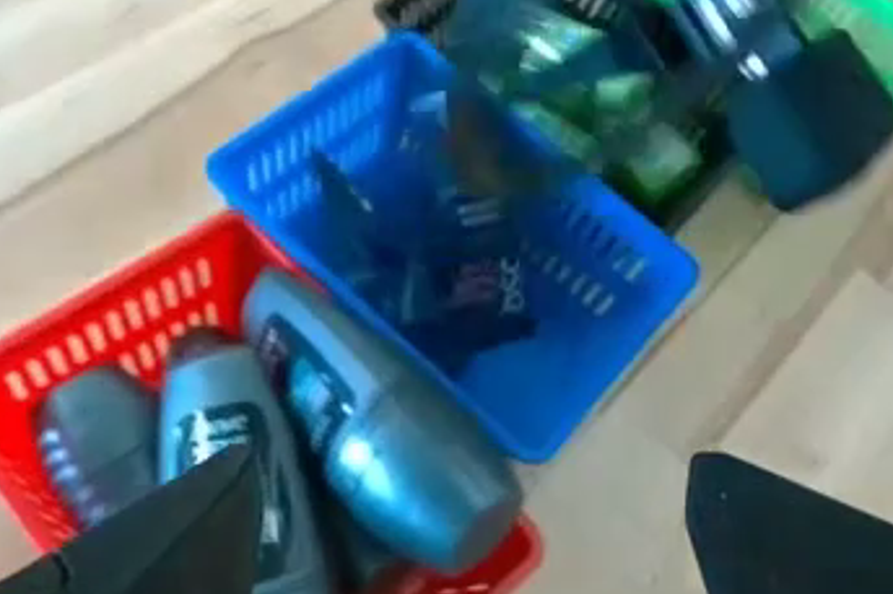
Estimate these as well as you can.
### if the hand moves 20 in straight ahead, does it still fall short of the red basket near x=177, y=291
No.

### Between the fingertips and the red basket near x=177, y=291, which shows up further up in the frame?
The red basket near x=177, y=291.

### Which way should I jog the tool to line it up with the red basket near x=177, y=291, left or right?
left

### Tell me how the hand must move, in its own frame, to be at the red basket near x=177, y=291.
Left by 3.5 in, down by 1.2 in, forward by 7.3 in.

